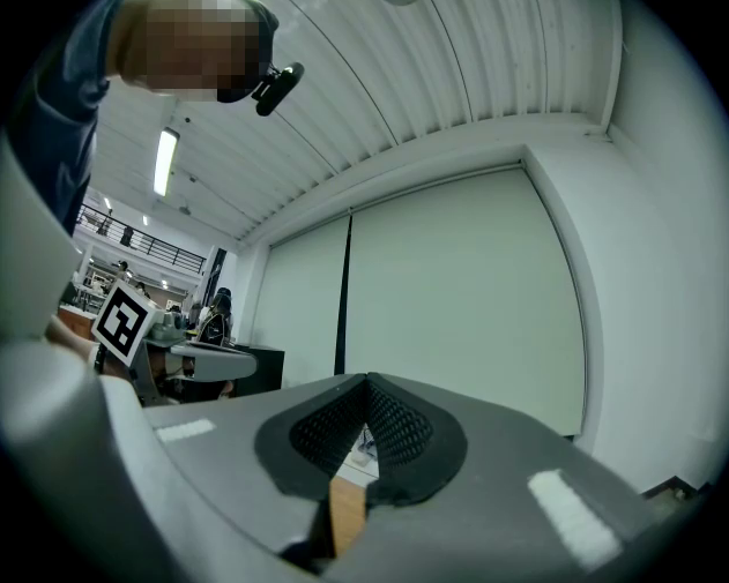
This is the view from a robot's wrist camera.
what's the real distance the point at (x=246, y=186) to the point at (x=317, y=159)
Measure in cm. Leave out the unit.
106.0
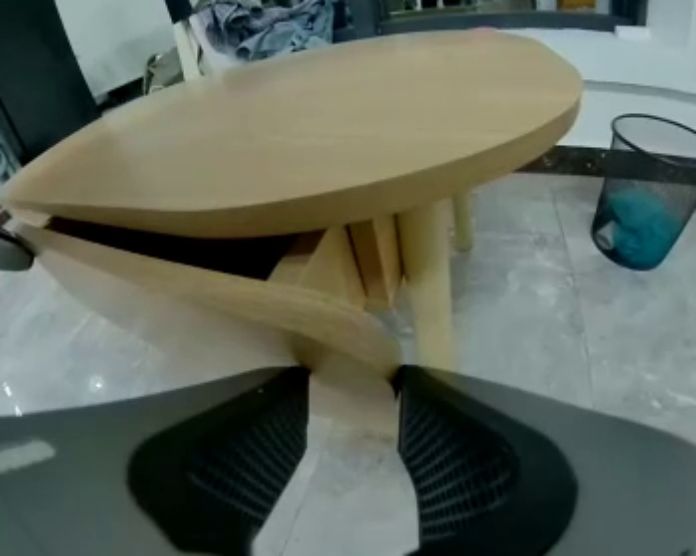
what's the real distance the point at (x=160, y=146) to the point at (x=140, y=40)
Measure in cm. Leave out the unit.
156.9
